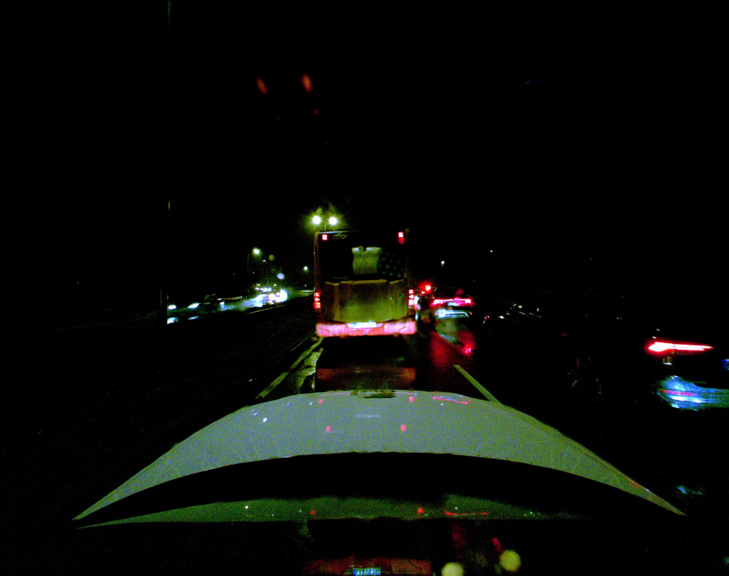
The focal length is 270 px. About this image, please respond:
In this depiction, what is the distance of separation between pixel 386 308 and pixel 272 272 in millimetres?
67021

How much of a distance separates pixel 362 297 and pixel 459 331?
4421mm

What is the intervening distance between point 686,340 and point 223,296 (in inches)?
1483

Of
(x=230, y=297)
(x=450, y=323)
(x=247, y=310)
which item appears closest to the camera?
(x=247, y=310)

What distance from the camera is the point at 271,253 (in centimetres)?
6598

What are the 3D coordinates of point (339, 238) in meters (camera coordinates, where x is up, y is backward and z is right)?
(1.14, -6.65, -0.72)

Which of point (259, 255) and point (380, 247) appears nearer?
point (380, 247)

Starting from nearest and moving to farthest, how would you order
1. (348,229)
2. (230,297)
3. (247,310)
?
(348,229), (247,310), (230,297)

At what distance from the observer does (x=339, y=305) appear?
665 cm

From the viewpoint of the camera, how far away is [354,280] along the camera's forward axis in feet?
21.8

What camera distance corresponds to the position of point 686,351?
2764mm

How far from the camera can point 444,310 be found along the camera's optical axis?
1094cm

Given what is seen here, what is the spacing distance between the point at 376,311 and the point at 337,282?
4.31 feet

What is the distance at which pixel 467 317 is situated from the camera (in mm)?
11136

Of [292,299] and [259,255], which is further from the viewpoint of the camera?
[259,255]

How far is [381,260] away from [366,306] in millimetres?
1163

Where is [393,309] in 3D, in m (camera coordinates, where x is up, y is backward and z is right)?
(-0.55, -6.68, 0.59)

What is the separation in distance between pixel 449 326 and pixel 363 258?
4.66 m

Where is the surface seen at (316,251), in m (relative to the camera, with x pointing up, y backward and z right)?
(0.84, -6.68, -1.30)

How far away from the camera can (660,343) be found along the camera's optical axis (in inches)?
111

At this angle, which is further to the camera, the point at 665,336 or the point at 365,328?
the point at 365,328

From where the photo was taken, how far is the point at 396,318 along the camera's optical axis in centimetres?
667

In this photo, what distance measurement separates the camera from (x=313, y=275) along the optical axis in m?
6.61
